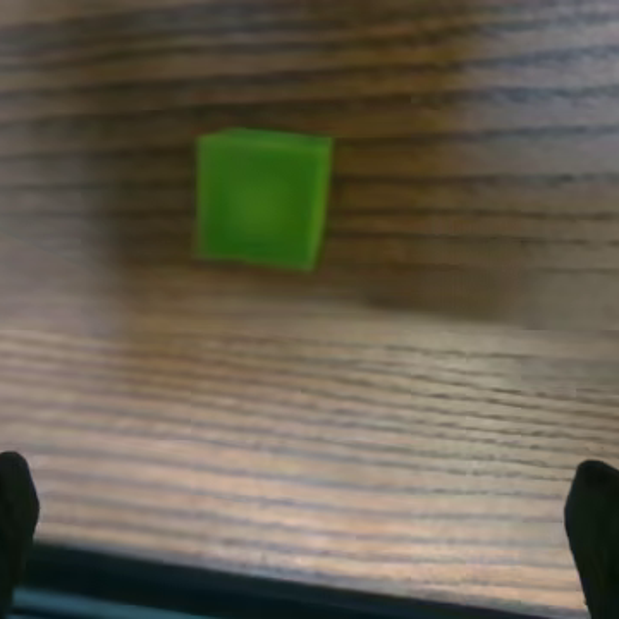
What about the green cube, within 90 millimeters of the jaw tips? True or false?
Answer: true
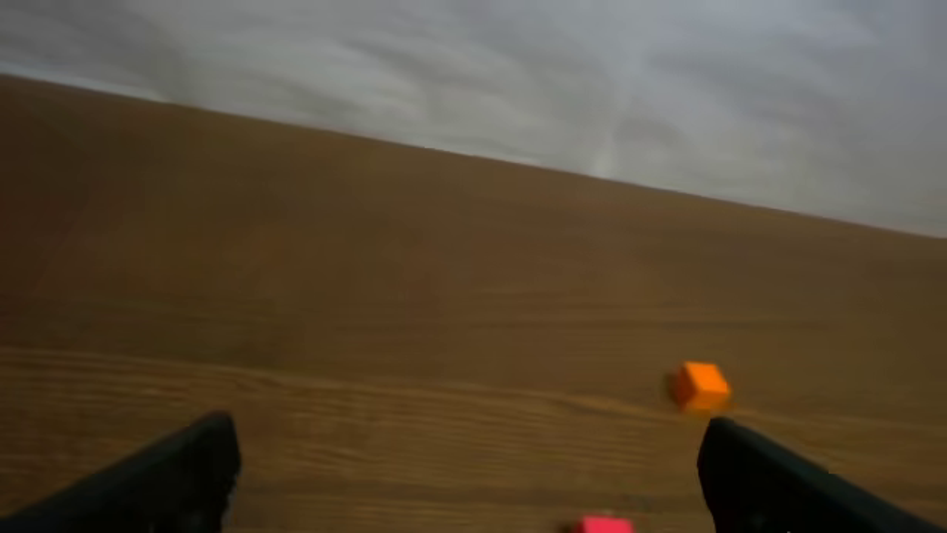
What about the orange cube at pixel (702,390), within 500 millimeters of the jaw tips? True or false?
Answer: true
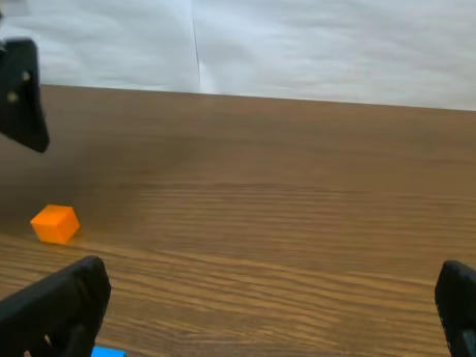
What about the small orange cube, within 600 millimeters of the jaw tips? True or false?
Answer: true
